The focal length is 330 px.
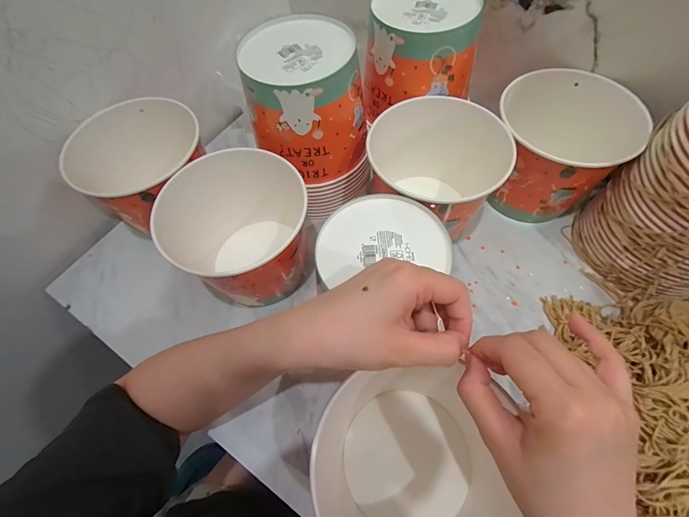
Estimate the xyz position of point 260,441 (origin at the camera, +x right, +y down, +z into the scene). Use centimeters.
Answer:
(-9.3, 20.2, 36.8)

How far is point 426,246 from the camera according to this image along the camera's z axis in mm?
327

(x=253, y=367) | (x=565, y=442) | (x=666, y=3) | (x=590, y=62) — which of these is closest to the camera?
(x=565, y=442)

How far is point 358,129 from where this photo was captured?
41.3 cm

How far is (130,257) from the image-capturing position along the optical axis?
18.83 inches

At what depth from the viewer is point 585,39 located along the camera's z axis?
0.401 meters

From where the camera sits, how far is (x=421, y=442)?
1.157 feet

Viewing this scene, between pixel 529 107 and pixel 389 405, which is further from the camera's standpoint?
pixel 529 107

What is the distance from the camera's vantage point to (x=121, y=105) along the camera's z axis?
0.439 metres

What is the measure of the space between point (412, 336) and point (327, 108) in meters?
0.261

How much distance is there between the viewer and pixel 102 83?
1.375 feet

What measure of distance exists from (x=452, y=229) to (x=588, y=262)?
0.196 m

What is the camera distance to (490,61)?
0.470 m

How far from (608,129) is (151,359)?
1.980 ft

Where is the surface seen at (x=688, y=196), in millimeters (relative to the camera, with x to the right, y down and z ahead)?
(322, -58, 312)

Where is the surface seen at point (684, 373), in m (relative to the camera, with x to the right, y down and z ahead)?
(0.303, 0.102, 0.297)

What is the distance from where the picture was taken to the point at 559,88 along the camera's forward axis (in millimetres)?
427

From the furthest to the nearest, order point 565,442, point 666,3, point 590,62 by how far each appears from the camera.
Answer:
point 590,62, point 666,3, point 565,442

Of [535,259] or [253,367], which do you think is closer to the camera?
[253,367]

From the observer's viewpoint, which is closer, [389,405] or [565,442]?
[565,442]

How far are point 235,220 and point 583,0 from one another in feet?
1.622

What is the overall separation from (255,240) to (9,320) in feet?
1.210

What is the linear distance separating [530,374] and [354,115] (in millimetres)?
324
